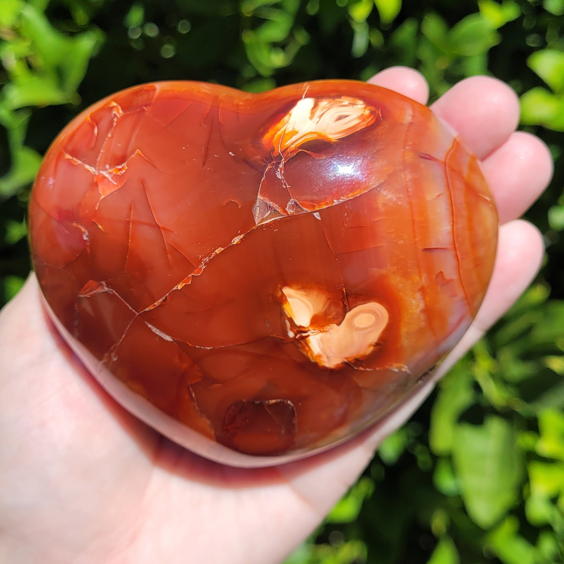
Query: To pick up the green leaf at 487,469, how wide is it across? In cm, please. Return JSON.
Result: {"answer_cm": 2.8}
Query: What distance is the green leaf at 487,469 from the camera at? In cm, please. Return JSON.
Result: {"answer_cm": 30.9}
